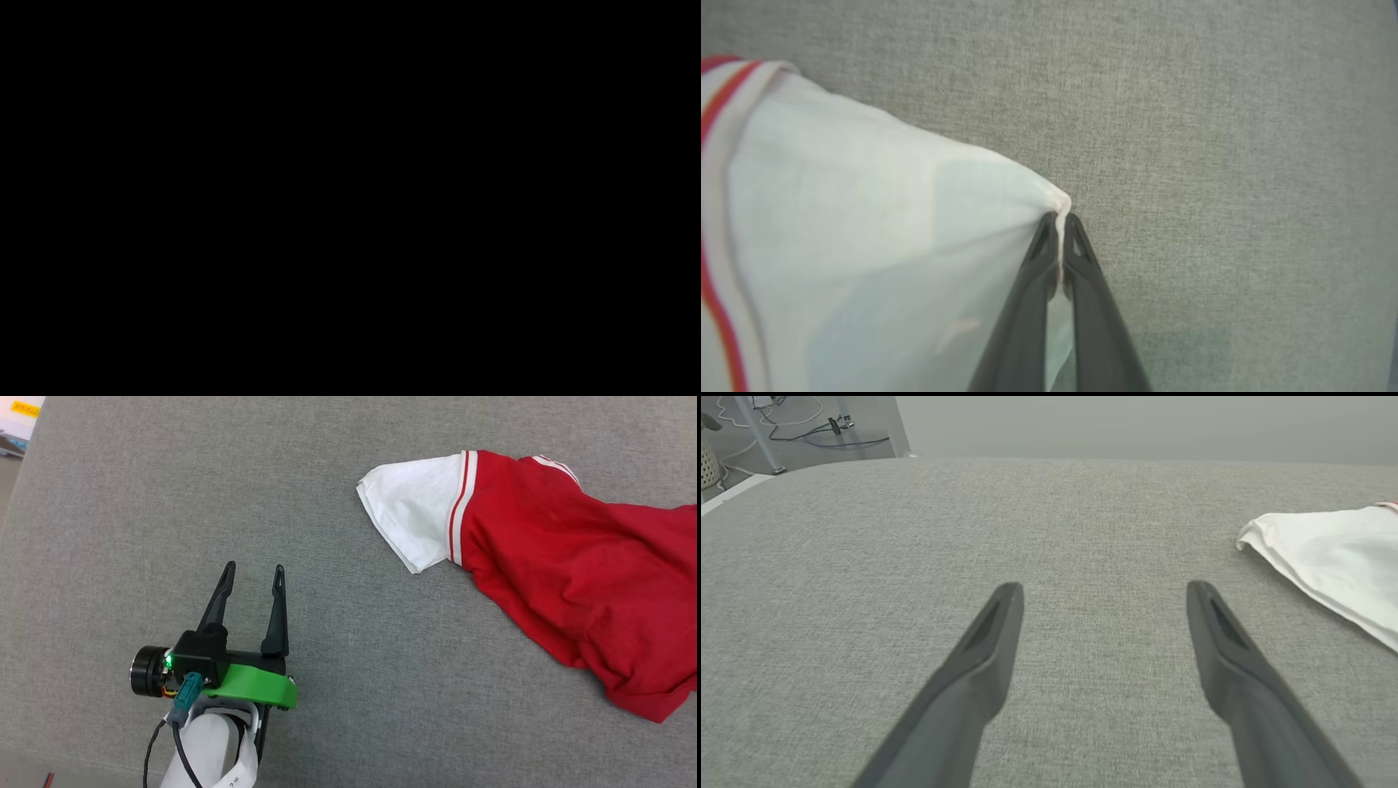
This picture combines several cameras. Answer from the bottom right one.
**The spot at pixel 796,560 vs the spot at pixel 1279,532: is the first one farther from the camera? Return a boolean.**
True

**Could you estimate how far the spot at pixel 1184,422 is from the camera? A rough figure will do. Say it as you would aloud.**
Fifty-three centimetres.

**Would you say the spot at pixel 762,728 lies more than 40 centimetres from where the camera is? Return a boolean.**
False

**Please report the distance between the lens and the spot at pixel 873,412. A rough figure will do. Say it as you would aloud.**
One hundred fifty-one centimetres.

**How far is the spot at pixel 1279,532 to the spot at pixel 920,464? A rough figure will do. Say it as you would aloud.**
Thirty centimetres.

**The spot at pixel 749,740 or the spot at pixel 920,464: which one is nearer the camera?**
The spot at pixel 749,740.

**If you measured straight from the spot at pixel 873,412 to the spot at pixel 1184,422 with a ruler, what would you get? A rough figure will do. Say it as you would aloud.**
One hundred thirty-five centimetres.

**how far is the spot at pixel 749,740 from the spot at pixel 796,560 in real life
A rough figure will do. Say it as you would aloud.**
Twelve centimetres.

